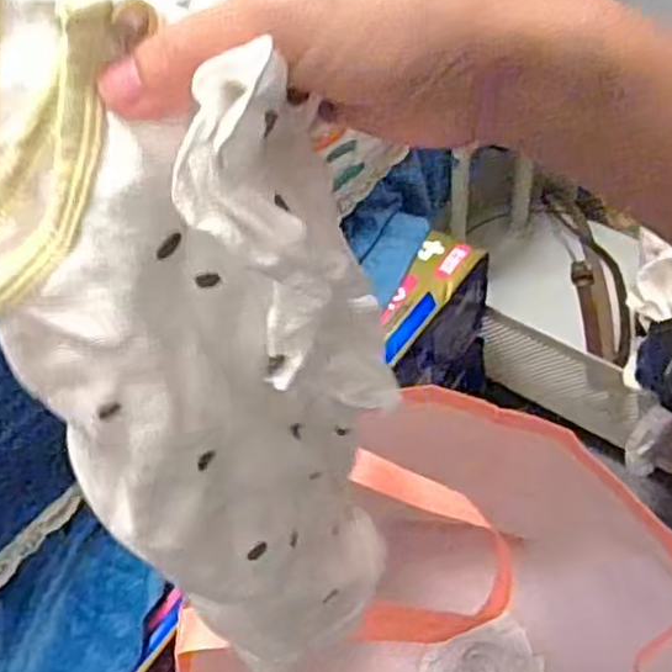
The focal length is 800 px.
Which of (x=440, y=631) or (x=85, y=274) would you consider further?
(x=440, y=631)

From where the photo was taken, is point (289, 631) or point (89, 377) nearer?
point (89, 377)

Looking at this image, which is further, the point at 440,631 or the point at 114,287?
the point at 440,631

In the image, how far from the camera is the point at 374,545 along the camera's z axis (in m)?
0.45

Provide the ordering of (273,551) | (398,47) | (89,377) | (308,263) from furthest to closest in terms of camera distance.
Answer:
1. (273,551)
2. (89,377)
3. (308,263)
4. (398,47)

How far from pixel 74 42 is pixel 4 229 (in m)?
0.06

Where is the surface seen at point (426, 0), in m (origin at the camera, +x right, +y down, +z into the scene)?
(0.020, -0.074, 0.173)

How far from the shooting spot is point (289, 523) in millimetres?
358

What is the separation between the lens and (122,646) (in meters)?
0.55

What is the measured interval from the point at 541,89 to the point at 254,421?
16.6cm

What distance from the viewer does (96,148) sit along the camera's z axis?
211 millimetres

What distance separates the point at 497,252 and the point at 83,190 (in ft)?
2.77

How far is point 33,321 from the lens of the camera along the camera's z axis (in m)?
0.24

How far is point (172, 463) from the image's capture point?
10.94 inches

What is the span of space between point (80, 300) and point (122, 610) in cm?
38.9

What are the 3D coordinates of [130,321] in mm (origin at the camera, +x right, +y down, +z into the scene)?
(-60, -4, 239)

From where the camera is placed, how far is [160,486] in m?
0.28

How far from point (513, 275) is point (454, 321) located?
0.28 m

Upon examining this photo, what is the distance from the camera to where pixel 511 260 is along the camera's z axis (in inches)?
39.43

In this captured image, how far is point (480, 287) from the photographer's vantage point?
777 mm

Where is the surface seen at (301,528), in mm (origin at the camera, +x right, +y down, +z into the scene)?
(-15, 87, 370)

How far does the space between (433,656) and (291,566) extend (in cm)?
45.2

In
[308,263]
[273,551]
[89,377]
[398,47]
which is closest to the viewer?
[398,47]
